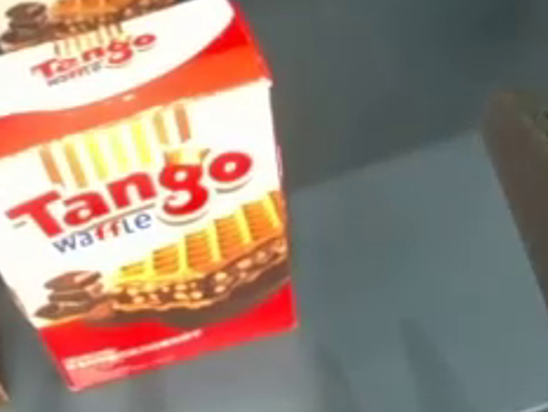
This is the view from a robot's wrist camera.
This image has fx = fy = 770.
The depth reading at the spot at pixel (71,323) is 0.279 metres.
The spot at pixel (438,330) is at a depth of 0.325 metres.
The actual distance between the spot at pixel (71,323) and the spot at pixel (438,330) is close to 0.144 metres.
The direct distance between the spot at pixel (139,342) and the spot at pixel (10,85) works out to 0.120 metres.
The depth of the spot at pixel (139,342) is 0.300 metres.
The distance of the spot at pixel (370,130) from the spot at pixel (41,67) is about 0.204 metres.
